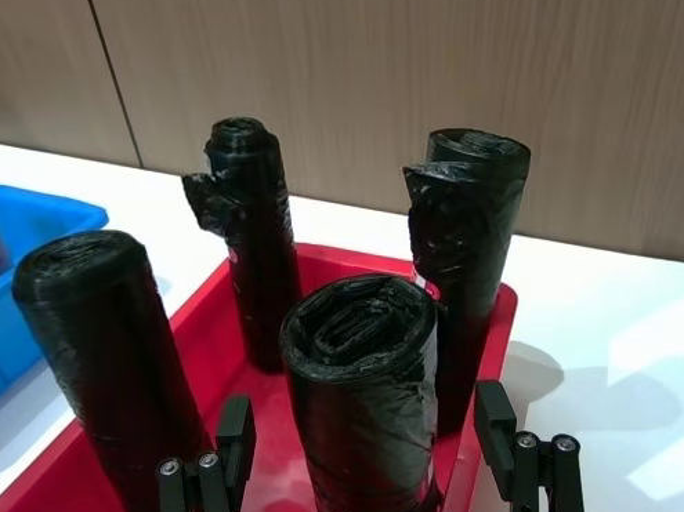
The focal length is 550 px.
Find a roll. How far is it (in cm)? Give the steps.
Pixel: (358, 342)
Opposite edges: (291, 398), (434, 392)
Span in pixels = √((434 − 291)² + (398 − 392)²) = 143 px
Actual span ≈ 4.1 cm
Depth = focal length × actual span / span in pixels = 550 × 4.1 / 143 = 15.8 cm
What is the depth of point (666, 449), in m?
0.294
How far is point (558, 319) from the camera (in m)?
0.383
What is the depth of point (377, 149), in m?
0.485
